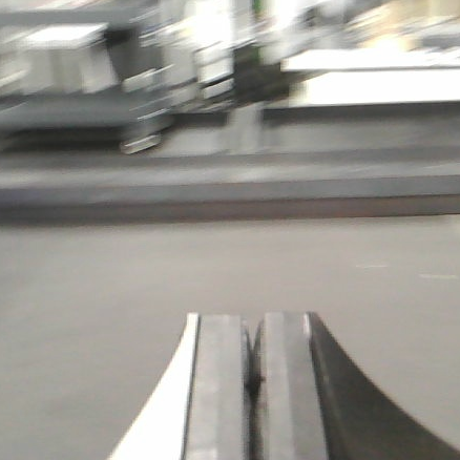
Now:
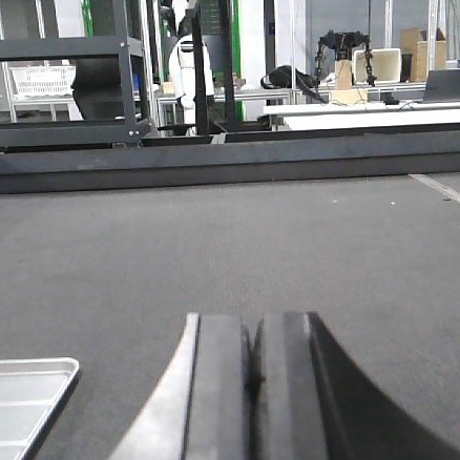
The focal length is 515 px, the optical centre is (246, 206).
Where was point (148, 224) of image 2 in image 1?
[166, 298]
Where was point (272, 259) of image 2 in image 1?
hidden
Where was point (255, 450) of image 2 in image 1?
on the gripper
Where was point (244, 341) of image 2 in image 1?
on the gripper
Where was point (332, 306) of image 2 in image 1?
out of view
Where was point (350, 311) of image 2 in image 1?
out of view
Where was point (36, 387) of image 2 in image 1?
out of view
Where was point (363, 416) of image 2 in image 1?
on the gripper
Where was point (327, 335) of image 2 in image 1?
on the gripper
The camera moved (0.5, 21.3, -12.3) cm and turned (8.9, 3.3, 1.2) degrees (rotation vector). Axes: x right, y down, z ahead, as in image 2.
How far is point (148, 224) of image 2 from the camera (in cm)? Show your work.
Same point in image 1: (166, 298)
Lens distortion: small
Without the rotation = (166, 298) rotated by (-8.9, -3.3, -1.2) degrees = (134, 387)
Disparity in y = 387 - 224 = 163 px
Pixels from centre = 387 - 206 = 181 px
Depth = (focal length × move down - pixels from centre × move ahead) / disparity = (515 × 21.3 - 181 × (-12.3)) / 163 = (10969.5 - (-2226.3)) / 163 = 13195.8 / 163 = 81.0 cm
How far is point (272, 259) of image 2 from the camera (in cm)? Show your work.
Same point in image 1: hidden, so can't triangulate
Depth ≈ 64.5 cm
